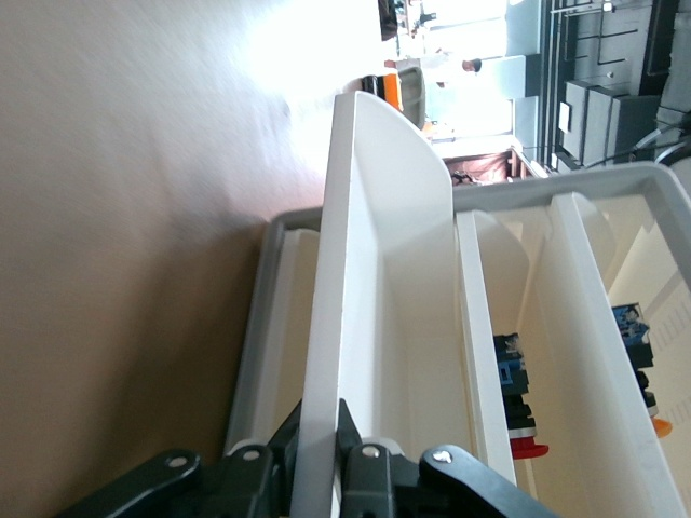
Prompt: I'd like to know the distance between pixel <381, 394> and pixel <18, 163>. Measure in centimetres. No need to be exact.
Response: 23 centimetres

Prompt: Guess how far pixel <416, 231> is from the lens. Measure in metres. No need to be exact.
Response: 0.32 metres

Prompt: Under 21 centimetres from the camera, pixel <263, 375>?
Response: no

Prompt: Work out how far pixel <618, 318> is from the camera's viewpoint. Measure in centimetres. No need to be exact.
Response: 26 centimetres

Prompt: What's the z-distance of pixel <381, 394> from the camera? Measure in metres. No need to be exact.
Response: 0.28 metres

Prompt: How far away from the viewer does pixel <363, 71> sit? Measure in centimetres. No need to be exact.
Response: 95 centimetres

